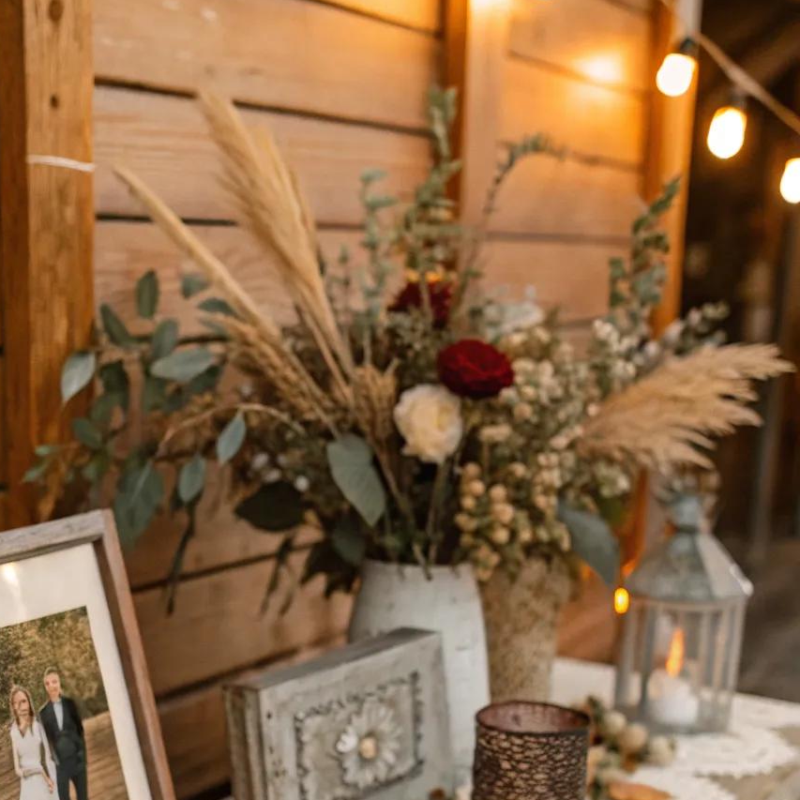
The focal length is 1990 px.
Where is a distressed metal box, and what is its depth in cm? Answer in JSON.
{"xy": [337, 747], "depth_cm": 155.0}
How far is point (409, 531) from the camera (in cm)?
167.2
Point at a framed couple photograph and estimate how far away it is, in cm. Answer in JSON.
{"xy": [37, 749], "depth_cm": 133.7}
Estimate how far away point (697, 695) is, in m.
1.915
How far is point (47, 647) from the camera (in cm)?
135.7
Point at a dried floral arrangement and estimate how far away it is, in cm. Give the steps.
Location: (393, 384)
Endpoints: (65, 368), (750, 402)
Apparent size = √((750 − 65)² + (402 − 368)²) = 686 px
Physical size ≈ 57.2 cm
Distance = focal length × physical size / apparent size = 1990 × 57.2 / 686 = 165.9 cm
